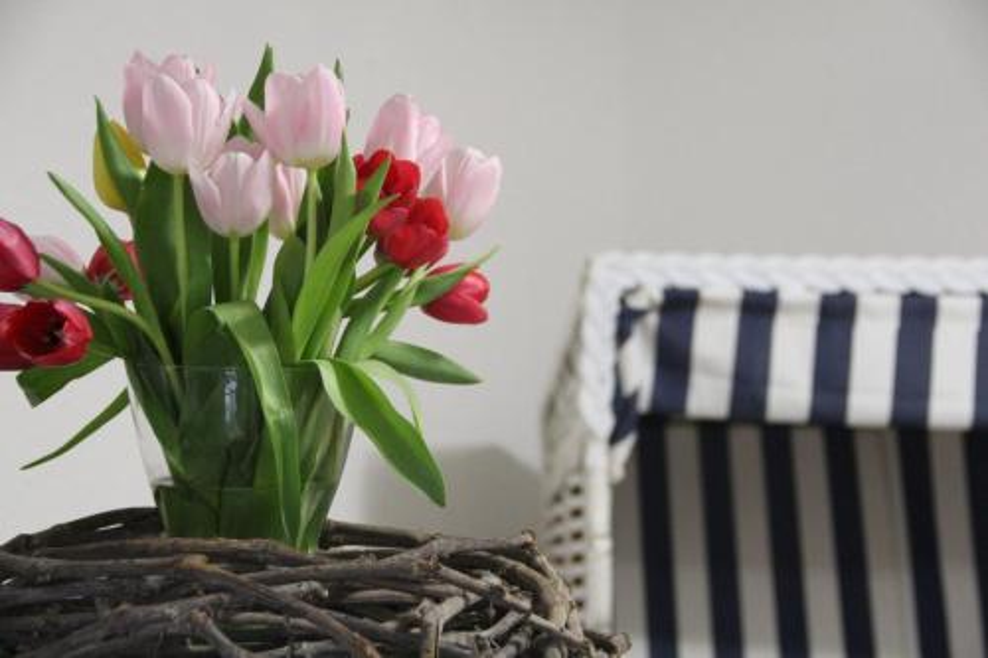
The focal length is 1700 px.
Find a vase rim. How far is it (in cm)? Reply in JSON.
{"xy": [208, 368], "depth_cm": 119.2}
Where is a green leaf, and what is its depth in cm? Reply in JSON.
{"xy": [267, 386], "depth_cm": 116.5}
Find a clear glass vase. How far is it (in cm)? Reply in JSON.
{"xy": [234, 451], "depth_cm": 119.9}
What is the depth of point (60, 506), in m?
1.780
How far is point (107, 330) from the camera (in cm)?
123.6
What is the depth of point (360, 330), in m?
1.252
